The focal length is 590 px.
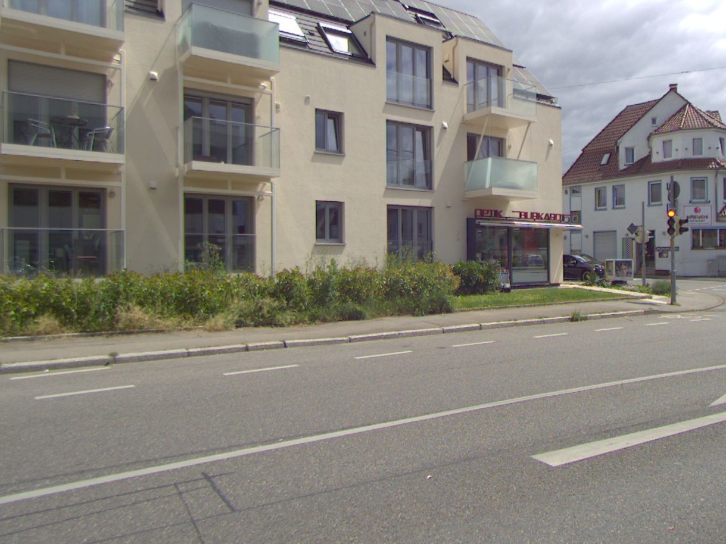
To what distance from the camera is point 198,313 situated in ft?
39.8

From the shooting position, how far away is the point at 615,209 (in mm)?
44321

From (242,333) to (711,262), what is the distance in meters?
38.4

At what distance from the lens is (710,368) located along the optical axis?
24.6 ft

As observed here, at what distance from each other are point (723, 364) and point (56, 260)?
47.6 ft

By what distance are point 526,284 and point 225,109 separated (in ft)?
43.4

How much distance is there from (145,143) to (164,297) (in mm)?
5686

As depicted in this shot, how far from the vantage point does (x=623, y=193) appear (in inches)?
1715

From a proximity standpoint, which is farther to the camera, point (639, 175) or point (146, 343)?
point (639, 175)

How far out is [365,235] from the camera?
19.3 meters

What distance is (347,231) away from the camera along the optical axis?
1895 centimetres

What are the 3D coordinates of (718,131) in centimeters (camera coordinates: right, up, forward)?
(2577, 978, 3998)

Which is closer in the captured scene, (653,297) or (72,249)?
(72,249)

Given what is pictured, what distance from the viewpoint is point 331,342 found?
35.4 feet

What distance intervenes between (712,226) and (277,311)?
124ft

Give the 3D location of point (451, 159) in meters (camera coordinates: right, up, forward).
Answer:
(3.24, 3.94, 21.04)

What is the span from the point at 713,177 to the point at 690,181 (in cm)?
148

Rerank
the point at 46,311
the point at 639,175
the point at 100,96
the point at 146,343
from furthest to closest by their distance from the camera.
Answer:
1. the point at 639,175
2. the point at 100,96
3. the point at 46,311
4. the point at 146,343

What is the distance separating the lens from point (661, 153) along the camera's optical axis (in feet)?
136

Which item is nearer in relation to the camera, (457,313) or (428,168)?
(457,313)

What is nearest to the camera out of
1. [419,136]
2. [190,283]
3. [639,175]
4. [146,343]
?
[146,343]

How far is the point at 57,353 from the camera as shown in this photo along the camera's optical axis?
30.5ft

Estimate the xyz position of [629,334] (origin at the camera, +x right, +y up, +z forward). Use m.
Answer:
(5.24, -1.19, 11.17)
